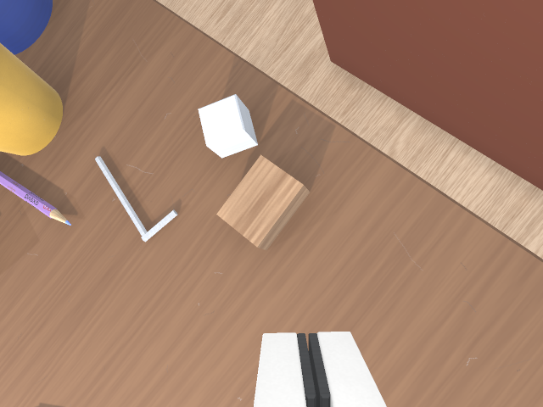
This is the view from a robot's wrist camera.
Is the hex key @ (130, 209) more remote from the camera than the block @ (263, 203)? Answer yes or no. yes
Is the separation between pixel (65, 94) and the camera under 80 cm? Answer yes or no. yes
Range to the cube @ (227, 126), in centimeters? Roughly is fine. Maybe 27 cm.
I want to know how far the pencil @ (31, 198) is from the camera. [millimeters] Estimated at 334 mm.
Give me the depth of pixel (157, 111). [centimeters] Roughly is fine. The depth is 33 cm.
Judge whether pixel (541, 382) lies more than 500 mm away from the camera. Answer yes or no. no
